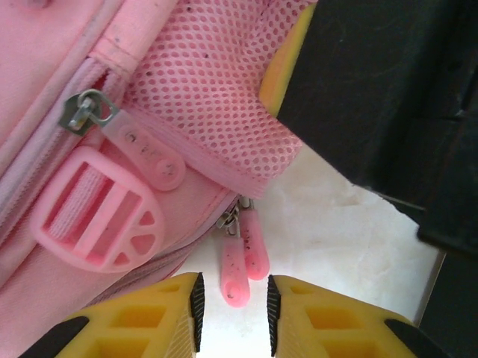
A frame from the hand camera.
If each half of the frame held a separate inventory, which half's inventory, left or right, would contain the backpack @ [140, 137]?
=> left
If you stood in front of the camera looking at it, would the backpack @ [140, 137] be on your right?
=> yes
